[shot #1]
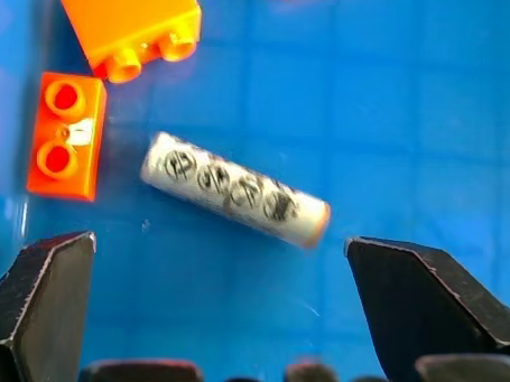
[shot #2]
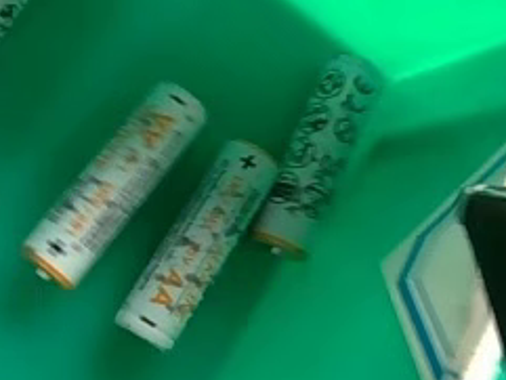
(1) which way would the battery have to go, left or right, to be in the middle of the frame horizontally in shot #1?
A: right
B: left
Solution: A
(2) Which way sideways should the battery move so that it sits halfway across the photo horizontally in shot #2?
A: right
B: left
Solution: A
